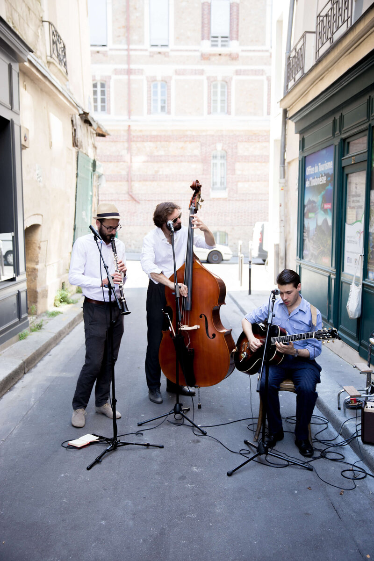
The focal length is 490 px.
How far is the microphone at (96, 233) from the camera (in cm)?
393.0
